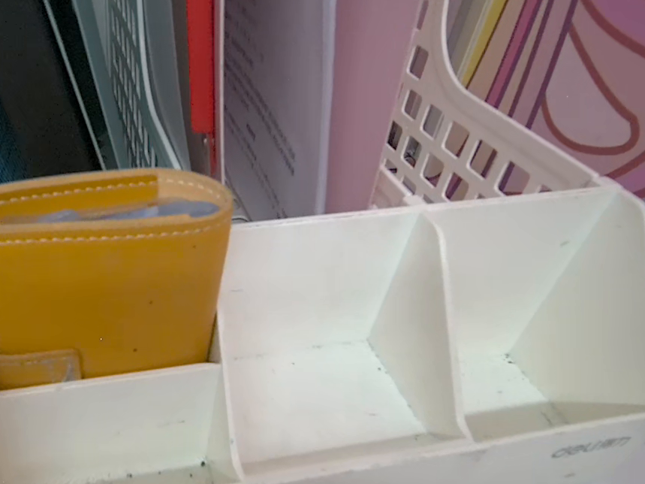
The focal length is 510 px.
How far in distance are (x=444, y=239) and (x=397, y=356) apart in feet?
0.16

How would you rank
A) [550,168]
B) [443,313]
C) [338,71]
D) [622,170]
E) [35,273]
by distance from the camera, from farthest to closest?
[622,170], [550,168], [443,313], [338,71], [35,273]

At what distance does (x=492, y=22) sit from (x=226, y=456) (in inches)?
13.47

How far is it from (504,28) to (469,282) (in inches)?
8.63

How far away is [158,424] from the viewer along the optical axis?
16.7cm

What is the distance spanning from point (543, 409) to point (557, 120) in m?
0.17

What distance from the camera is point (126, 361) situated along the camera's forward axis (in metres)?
0.16

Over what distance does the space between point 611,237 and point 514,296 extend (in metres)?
0.04

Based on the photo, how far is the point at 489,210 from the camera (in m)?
0.23

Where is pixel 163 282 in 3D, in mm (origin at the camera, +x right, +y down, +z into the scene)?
(-48, 11, 148)

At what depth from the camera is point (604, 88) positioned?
343 mm

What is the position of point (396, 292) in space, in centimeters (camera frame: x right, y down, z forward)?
(2.7, 2.0, 22.5)

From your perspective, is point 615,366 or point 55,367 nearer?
point 55,367

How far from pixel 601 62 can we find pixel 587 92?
1.5cm

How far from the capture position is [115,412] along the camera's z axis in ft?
0.51

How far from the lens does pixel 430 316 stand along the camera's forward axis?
214mm

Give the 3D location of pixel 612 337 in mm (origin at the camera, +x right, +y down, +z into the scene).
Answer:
(109, 38, 248)

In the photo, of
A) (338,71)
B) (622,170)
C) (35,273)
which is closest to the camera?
(35,273)

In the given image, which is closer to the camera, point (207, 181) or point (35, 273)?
point (35, 273)

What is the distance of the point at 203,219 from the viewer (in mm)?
145

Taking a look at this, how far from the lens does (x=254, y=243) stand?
18.6 cm

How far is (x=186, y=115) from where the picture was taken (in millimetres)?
173

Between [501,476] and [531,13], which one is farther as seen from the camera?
[531,13]
